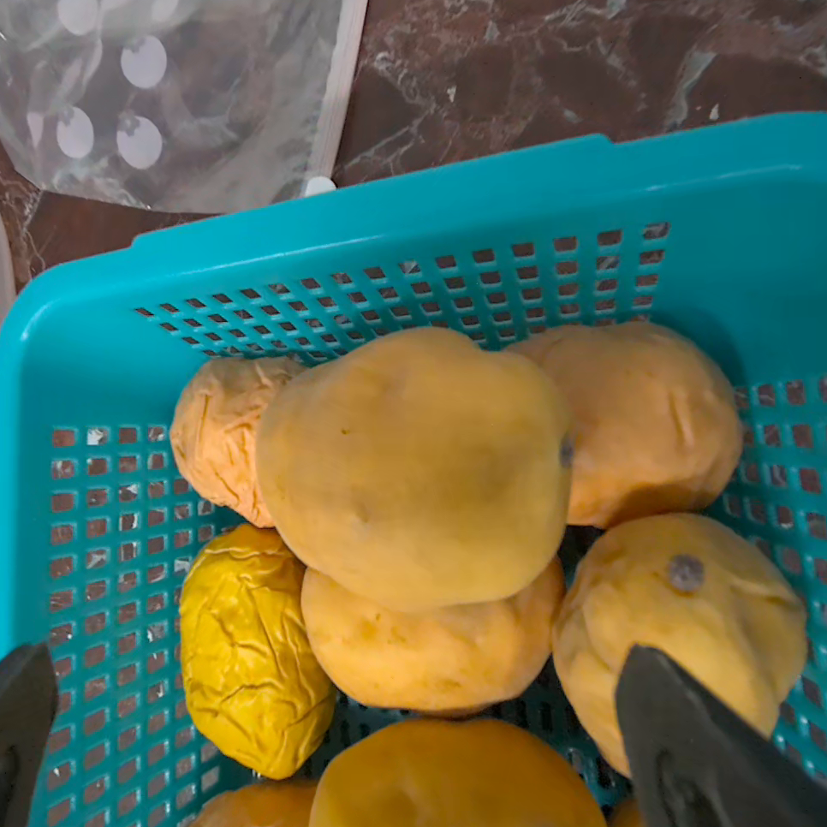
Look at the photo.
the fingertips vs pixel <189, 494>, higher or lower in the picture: lower
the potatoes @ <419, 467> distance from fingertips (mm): 54
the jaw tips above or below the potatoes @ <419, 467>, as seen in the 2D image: below
